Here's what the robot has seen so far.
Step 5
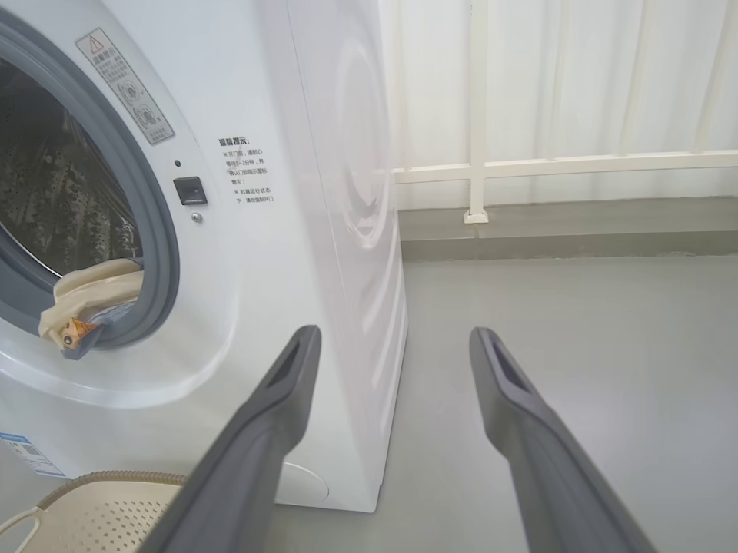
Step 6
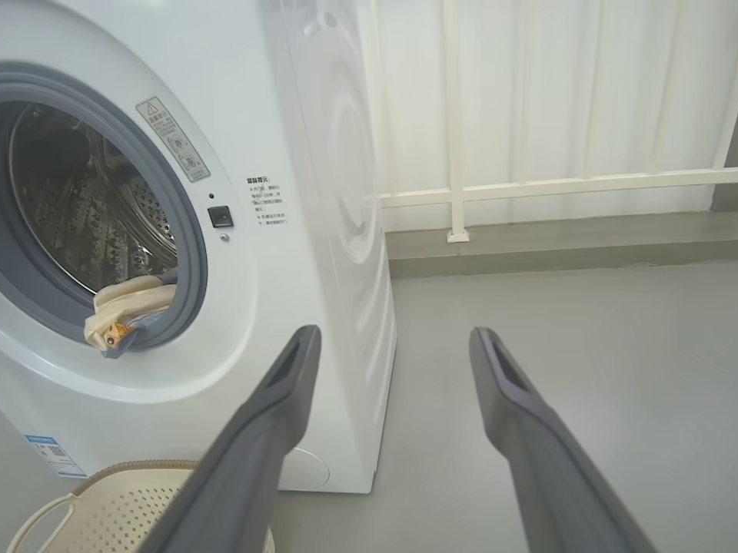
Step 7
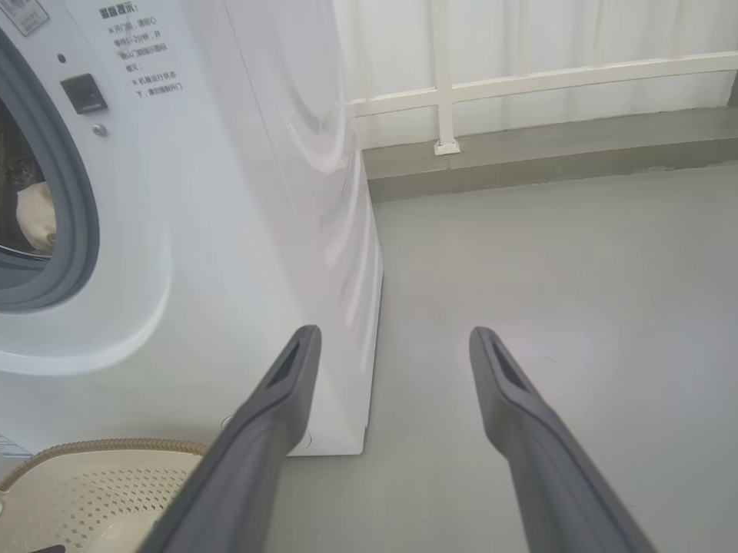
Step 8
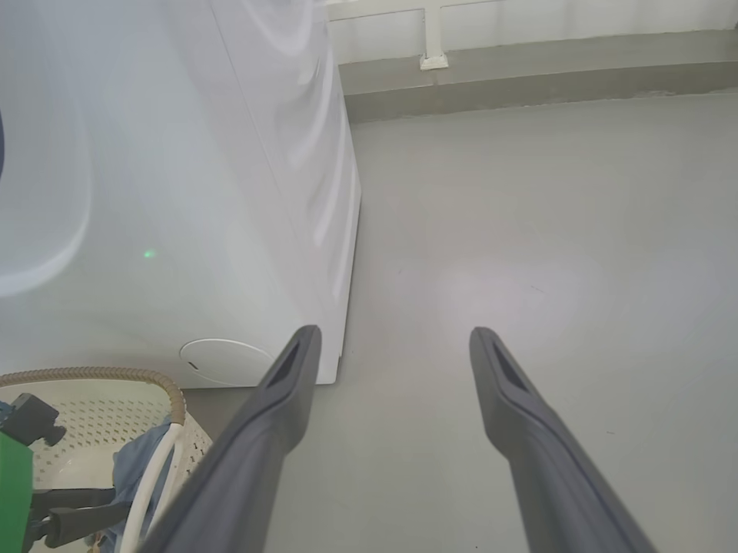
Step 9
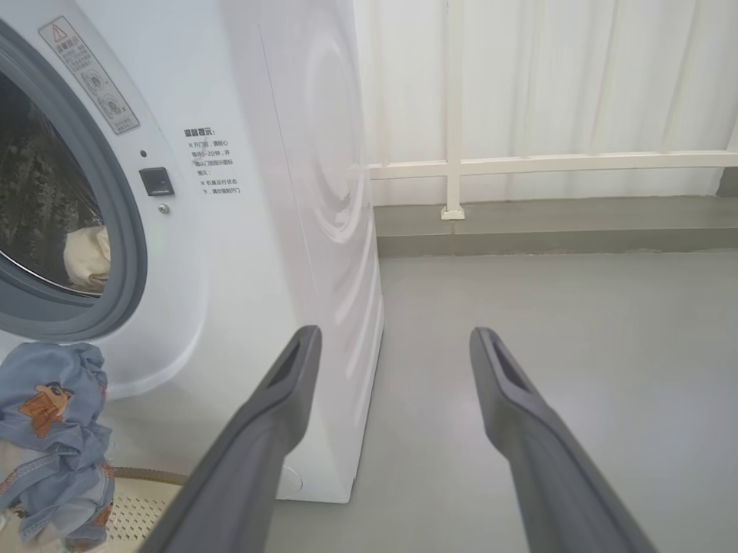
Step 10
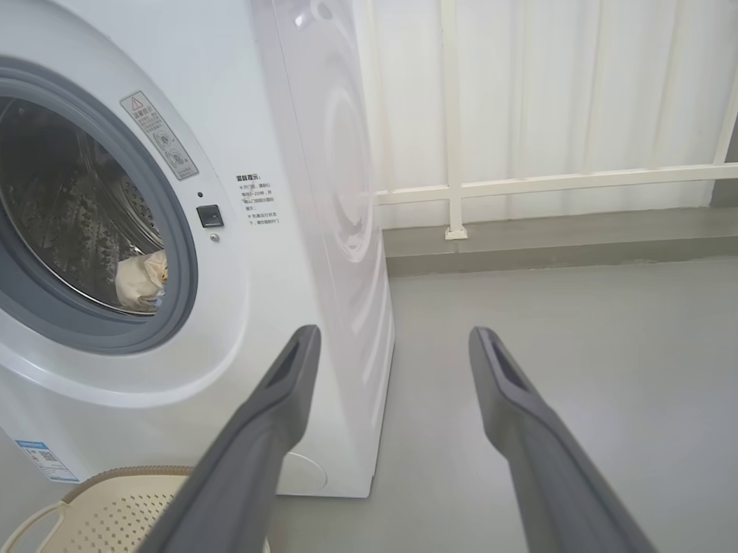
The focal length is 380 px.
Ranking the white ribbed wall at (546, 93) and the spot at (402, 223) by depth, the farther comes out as the spot at (402, 223).
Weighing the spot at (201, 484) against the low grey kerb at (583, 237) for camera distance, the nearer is the spot at (201, 484).
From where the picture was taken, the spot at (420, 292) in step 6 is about 119.0 centimetres away.
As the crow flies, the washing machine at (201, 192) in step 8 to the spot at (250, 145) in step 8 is 5.2 centimetres.
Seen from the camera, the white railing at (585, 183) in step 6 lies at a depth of 121.2 centimetres.
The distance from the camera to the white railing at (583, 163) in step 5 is 110.5 centimetres.
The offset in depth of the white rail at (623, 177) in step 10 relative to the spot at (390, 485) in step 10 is 58.7 centimetres.
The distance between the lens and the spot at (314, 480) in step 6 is 56.4 centimetres.
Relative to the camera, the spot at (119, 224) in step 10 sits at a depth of 60.6 centimetres.
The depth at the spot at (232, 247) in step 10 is 40.6 centimetres.
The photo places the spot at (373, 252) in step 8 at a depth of 67.0 centimetres.
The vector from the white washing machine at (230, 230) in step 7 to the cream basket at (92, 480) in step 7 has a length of 42.1 centimetres.
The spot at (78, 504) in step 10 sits 50.3 centimetres from the camera.
